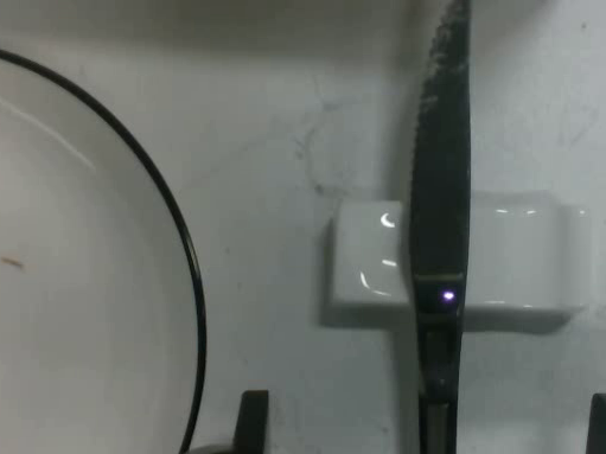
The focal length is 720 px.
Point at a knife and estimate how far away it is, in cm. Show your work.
Pixel: (441, 236)
Edge pixels: (409, 261), (467, 263)
Apparent size = sqrt((467 - 409)**2 + (263 - 261)**2) = 58 px
Physical size ~ 1.6 cm
Depth = focal length * physical size / apparent size = 720 * 1.6 / 58 = 19.9 cm
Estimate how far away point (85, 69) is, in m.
0.232
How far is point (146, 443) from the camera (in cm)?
21.2
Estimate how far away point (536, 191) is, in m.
0.218
